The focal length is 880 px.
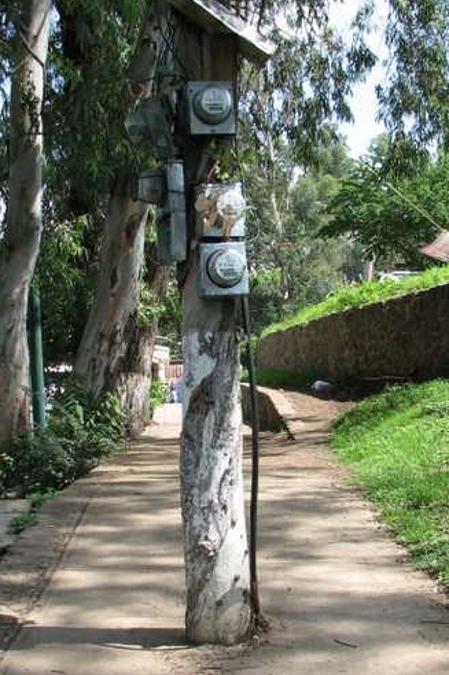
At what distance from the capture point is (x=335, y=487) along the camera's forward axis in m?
8.01

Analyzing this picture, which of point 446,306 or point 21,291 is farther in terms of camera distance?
point 446,306

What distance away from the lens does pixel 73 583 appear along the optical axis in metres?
5.26

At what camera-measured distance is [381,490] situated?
7.28 metres

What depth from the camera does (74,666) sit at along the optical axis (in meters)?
4.02

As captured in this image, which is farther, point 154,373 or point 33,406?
point 154,373

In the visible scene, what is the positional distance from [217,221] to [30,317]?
7.30 metres

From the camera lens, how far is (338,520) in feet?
21.7

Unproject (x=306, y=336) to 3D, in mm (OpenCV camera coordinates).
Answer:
(1975, -18, 21175)

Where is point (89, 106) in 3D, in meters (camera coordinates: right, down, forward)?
(-1.67, -2.87, 10.91)

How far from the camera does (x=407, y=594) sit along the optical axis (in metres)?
4.83

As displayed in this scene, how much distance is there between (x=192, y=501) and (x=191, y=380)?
22.4 inches

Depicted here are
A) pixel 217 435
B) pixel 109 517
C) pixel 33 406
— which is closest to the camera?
pixel 217 435

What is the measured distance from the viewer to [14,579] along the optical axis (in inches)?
209

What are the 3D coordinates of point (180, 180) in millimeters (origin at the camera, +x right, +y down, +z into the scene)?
(-208, -746, 4178)

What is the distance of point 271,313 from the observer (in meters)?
49.3

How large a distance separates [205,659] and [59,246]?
1032cm

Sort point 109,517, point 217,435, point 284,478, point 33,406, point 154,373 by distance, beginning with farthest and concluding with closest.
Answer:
point 154,373, point 33,406, point 284,478, point 109,517, point 217,435

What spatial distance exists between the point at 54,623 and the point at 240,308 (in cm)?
191

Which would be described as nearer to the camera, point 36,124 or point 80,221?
point 36,124

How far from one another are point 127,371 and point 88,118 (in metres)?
4.47

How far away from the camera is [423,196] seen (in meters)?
26.7

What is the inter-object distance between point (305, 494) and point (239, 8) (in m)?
4.32
